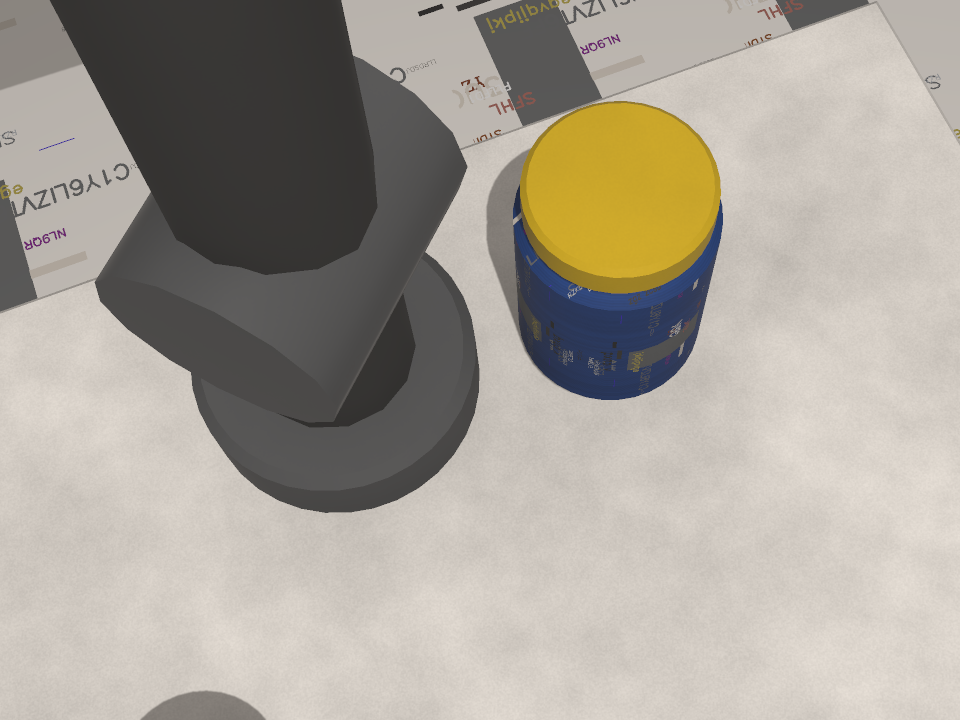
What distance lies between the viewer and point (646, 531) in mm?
493

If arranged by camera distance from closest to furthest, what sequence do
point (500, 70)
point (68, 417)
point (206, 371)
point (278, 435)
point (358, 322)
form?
point (358, 322) < point (206, 371) < point (278, 435) < point (68, 417) < point (500, 70)

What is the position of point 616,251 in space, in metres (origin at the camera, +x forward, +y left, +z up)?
(0.418, -0.040, 0.032)

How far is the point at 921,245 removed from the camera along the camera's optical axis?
1.733 feet

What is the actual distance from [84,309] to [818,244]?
276mm

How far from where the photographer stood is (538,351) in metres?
0.50

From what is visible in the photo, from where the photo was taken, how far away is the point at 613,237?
41.9cm

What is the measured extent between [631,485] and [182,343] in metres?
0.18

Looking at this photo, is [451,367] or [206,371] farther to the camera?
[451,367]

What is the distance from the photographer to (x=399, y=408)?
47.7cm

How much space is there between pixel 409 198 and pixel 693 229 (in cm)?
8.8

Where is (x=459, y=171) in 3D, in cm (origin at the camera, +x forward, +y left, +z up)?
(40.7, 0.6, 5.4)

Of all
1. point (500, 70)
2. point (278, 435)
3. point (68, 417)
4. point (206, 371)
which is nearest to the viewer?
point (206, 371)

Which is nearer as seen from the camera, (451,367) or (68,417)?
(451,367)

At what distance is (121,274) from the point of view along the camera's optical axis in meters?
0.37

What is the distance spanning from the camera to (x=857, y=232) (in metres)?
0.53

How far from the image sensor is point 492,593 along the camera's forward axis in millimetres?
488

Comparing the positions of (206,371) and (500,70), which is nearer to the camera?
(206,371)

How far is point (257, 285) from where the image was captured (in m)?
0.36

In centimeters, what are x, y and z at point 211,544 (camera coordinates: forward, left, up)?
(49.9, 9.4, -6.5)

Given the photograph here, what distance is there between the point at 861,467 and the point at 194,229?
0.863ft

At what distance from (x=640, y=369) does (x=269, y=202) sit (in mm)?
186

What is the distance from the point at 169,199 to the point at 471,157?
0.23 metres
